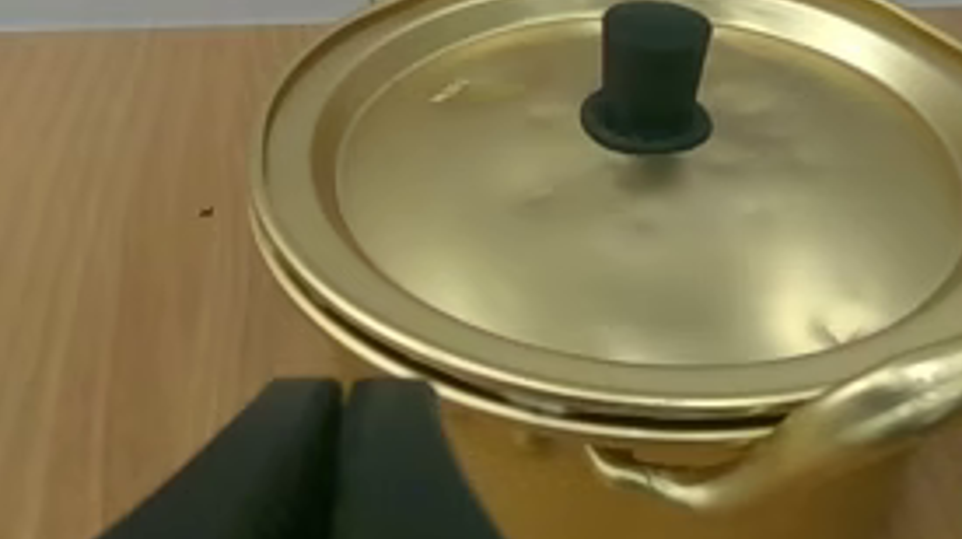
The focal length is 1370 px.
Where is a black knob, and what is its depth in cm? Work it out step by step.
Location: (652, 71)
Opposite edges: (647, 1), (647, 155)
Span in the image = 155 − 1 = 154 px
True span ≈ 3.1 cm
Distance = focal length × true span / span in the image = 1370 × 3.1 / 154 = 27.6 cm
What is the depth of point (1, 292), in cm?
36.1
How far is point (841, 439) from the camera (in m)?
0.206
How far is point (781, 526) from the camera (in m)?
0.256
